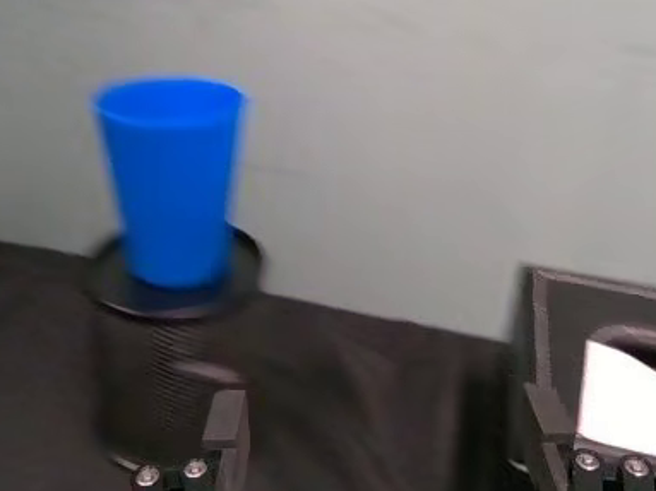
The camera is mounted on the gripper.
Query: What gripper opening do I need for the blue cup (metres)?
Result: 0.049
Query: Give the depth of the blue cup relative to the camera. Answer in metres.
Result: 0.259
